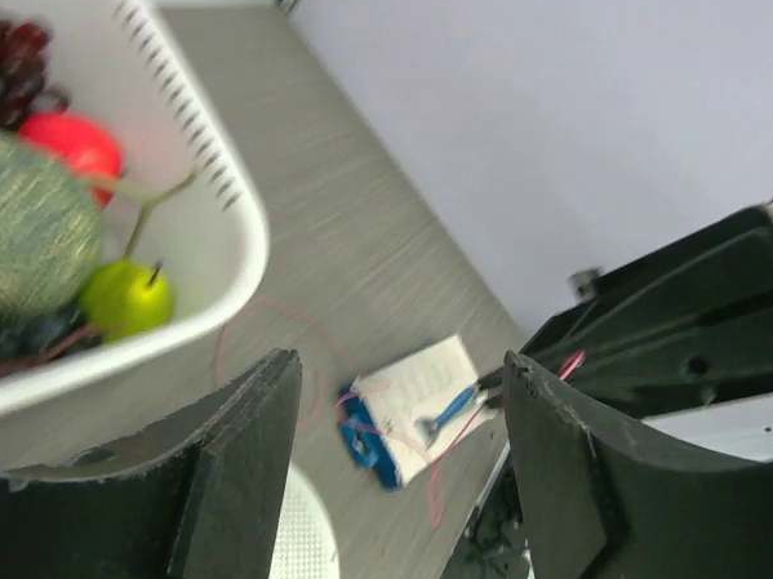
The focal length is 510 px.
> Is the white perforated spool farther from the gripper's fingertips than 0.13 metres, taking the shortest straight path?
yes
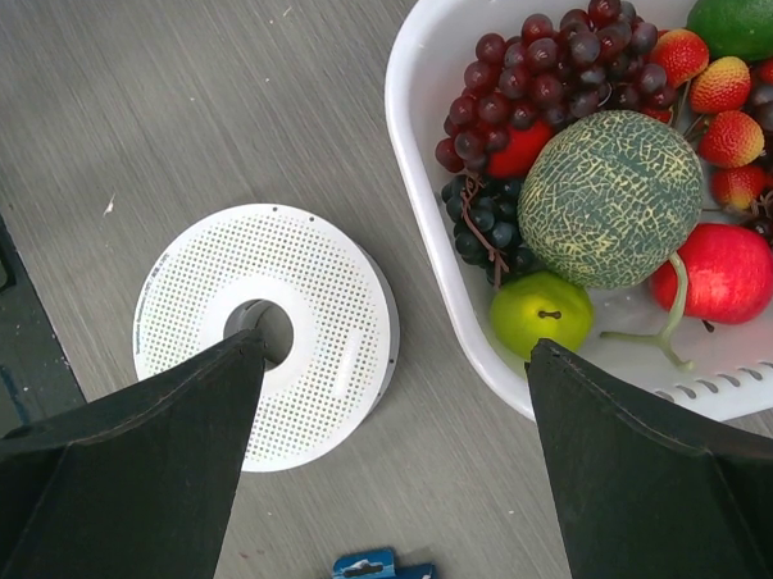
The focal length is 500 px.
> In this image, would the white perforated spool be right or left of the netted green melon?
left
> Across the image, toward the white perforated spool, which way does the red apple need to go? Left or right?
left
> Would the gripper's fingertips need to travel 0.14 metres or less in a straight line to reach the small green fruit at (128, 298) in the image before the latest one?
no
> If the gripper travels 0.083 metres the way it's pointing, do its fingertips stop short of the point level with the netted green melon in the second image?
yes
